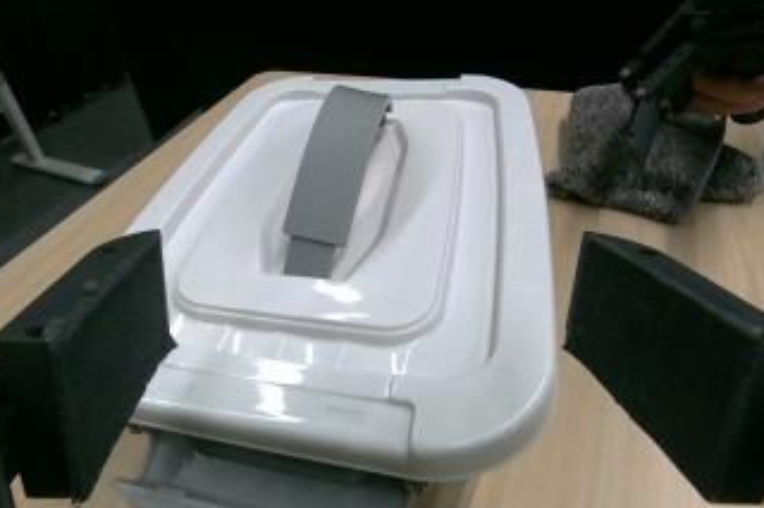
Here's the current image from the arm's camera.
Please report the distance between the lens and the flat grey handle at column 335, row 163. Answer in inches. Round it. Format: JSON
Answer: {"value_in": 8}
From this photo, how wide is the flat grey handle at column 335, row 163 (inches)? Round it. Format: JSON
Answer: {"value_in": 1}
